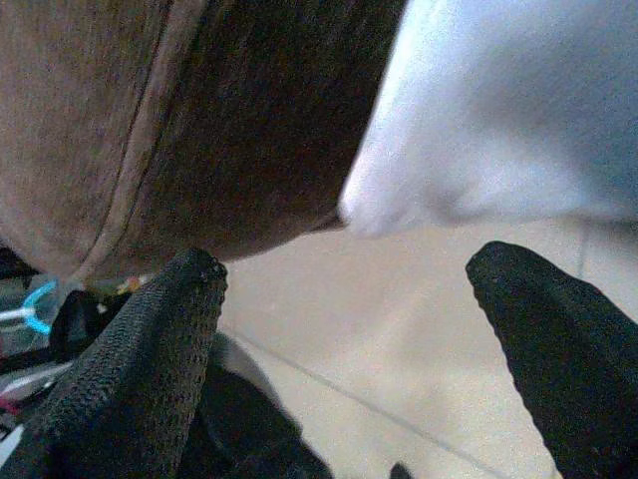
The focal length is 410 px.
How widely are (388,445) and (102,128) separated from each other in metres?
0.58

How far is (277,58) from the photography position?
0.11 m

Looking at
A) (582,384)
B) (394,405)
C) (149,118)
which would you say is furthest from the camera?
(394,405)

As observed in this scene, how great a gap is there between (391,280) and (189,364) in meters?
0.46

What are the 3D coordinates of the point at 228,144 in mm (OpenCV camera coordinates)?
(-31, -32, 135)

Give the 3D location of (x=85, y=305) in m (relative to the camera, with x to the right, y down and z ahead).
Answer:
(-0.518, 0.141, 0.880)

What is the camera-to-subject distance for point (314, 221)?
0.22m

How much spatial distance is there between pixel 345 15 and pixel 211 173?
0.223ft

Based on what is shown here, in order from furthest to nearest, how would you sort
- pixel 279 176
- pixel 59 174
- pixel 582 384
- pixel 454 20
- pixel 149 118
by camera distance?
pixel 279 176
pixel 59 174
pixel 149 118
pixel 454 20
pixel 582 384

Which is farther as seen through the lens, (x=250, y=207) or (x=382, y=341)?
(x=382, y=341)

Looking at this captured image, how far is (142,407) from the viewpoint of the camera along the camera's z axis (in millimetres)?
62

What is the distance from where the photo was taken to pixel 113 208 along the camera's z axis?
0.486ft

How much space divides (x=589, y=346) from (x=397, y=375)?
50.8 cm

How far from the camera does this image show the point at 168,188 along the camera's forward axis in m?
0.14

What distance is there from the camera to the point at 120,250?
0.563ft

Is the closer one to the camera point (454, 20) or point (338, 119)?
point (454, 20)

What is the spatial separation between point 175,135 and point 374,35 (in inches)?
2.64

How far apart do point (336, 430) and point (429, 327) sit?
27.5cm

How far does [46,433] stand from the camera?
53 millimetres

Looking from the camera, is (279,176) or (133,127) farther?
(279,176)

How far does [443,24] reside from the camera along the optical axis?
0.09m

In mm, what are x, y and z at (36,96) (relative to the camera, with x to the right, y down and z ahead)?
(-80, -40, 112)

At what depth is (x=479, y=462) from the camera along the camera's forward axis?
465mm
